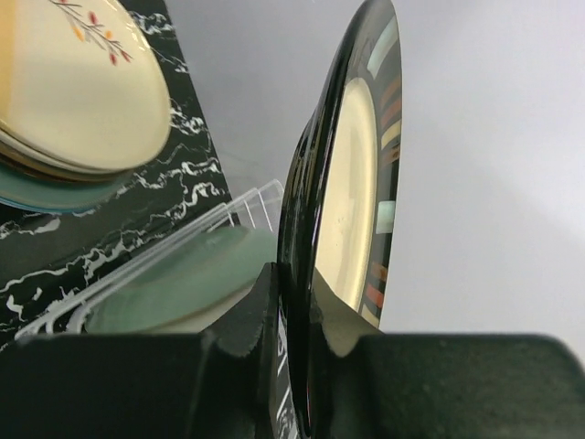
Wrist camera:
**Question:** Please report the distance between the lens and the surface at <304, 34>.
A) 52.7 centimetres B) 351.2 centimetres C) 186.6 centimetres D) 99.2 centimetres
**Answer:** A)

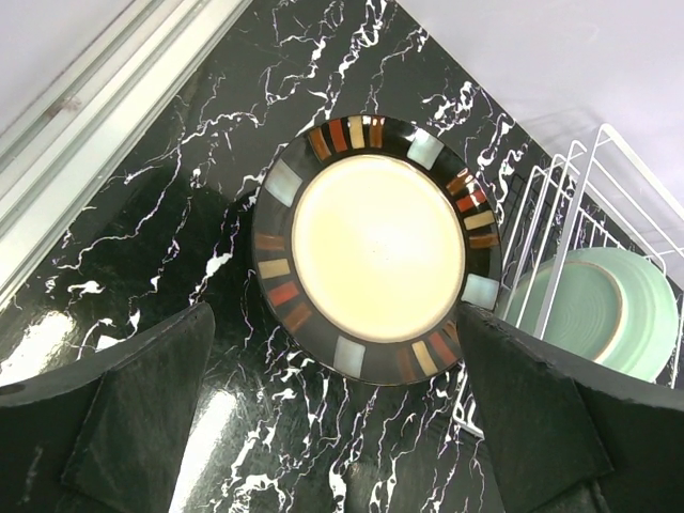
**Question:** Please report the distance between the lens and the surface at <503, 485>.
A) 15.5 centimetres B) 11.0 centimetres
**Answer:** B)

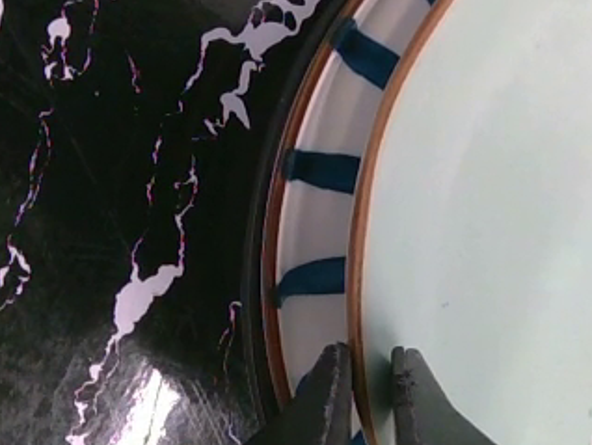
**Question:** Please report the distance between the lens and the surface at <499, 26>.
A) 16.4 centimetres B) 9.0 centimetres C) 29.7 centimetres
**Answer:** A)

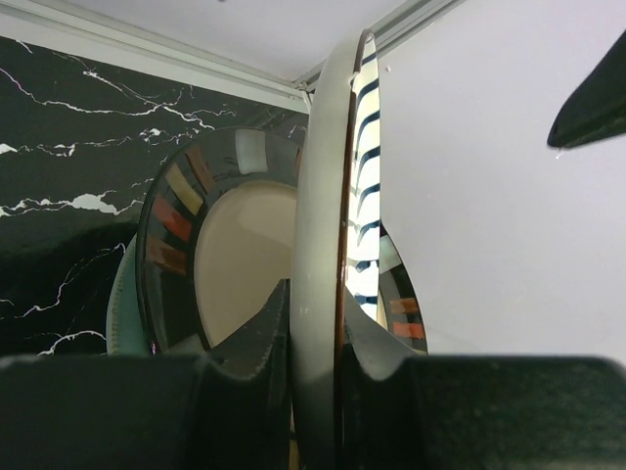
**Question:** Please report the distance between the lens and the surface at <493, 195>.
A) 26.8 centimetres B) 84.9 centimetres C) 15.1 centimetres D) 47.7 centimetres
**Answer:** D)

